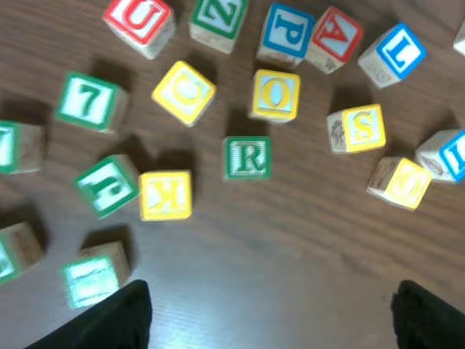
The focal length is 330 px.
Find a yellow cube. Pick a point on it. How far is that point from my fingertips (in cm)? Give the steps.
Where the fingertips would meet: pixel (266, 299), depth ≈ 9.5 cm
Yellow cube: pixel (184, 91), depth ≈ 21.0 cm
Forward = object depth − fingertip depth = 21.0 − 9.5 = 11.5 cm
Right of the fingertips ≈ -5.3 cm
Down from the fingertips ≈ -9.2 cm
Distance = √(forward² + right² + down²) = √(11.5² + (-5.3)² + (-9.2)²) = 15.7 cm
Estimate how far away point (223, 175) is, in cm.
24.9
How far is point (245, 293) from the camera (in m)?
0.261
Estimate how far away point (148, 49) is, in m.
0.210
